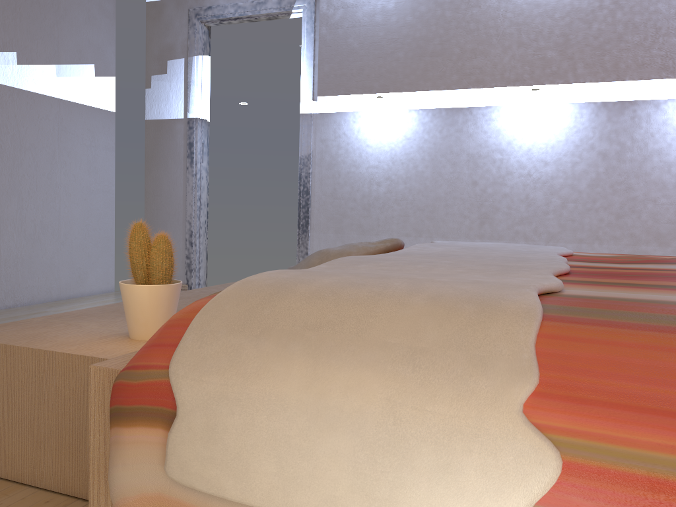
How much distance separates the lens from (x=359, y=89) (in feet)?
12.1

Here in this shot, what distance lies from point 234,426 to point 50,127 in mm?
3567

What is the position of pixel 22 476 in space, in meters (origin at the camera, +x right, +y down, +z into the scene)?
(-0.69, 0.49, 1.28)

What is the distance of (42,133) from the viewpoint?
3.66 meters

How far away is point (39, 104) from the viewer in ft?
11.9

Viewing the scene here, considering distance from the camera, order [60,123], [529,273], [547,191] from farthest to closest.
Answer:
[60,123] > [547,191] > [529,273]

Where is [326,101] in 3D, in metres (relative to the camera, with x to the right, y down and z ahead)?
(-0.08, -1.02, 3.94)

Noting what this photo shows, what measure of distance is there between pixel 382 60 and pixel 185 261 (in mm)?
2104

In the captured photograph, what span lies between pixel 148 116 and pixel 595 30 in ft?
10.4

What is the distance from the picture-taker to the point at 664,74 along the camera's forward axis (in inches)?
121

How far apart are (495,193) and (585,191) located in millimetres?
518

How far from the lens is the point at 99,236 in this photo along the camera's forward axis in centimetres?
415

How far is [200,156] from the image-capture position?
14.5 ft

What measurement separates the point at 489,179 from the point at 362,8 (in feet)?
4.36

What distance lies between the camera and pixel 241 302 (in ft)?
2.84

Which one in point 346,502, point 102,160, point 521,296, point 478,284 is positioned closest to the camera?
point 346,502

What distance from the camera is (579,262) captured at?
1657 mm

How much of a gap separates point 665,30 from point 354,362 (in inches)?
125

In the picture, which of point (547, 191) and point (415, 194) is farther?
point (415, 194)

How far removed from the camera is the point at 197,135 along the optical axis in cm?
439

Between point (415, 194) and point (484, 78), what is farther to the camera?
point (415, 194)

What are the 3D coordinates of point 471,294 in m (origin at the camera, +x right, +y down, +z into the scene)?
(0.19, 0.06, 0.82)

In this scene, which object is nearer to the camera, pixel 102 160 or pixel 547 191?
pixel 547 191
